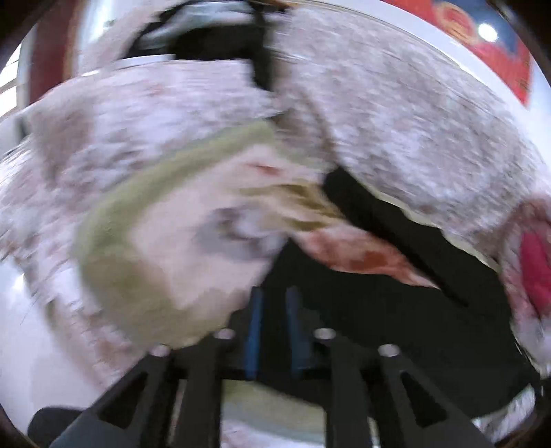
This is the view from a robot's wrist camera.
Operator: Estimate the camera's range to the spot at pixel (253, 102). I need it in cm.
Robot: That's 37.4 centimetres.
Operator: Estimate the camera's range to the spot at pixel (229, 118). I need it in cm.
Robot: That's 31.6 centimetres.
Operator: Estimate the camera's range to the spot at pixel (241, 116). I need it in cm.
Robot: That's 34.5 centimetres.
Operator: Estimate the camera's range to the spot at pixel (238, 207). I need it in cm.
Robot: That's 25.3 centimetres.
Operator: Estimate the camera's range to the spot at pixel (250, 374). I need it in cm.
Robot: That's 6.4 centimetres.
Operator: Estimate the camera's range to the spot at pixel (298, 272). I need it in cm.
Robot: That's 20.7 centimetres.
